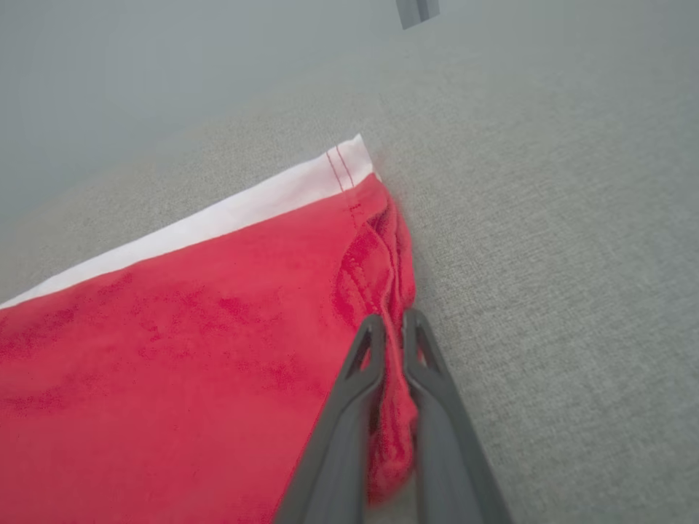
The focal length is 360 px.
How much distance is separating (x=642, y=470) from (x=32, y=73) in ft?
2.59

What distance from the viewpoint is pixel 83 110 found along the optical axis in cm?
61.0

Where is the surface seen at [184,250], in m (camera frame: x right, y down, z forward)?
(-0.079, -0.005, 0.183)

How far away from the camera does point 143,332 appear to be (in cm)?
15.9

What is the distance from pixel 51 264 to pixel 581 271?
0.33m

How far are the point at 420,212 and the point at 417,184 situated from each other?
0.79 inches

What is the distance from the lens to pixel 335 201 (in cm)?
16.5

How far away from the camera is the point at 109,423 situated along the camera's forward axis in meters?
0.14

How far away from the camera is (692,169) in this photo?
0.421ft

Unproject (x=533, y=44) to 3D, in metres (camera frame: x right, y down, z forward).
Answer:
(0.117, -0.139, 0.227)

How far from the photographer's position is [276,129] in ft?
0.91

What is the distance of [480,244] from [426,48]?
204 millimetres

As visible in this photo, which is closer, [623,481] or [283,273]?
[623,481]

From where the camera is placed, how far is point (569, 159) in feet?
0.50

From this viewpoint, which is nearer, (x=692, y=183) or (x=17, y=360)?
(x=692, y=183)

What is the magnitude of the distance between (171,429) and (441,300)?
0.11 metres

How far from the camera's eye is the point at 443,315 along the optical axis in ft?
0.42

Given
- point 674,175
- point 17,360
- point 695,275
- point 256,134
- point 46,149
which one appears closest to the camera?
point 695,275

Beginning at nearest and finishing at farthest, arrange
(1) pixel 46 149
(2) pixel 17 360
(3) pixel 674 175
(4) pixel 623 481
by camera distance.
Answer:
(4) pixel 623 481 → (3) pixel 674 175 → (2) pixel 17 360 → (1) pixel 46 149

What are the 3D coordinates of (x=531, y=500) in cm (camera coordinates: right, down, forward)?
(5.0, 6.6, 8.9)

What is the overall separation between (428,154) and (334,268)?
0.09m

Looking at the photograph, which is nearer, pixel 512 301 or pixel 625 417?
pixel 625 417

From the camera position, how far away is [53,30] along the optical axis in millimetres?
534
